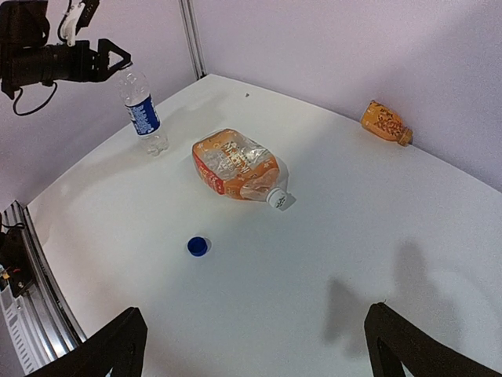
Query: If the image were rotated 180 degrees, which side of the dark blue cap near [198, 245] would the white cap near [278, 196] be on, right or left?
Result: Left
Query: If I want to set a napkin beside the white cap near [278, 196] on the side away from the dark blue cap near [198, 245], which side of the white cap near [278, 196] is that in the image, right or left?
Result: Right
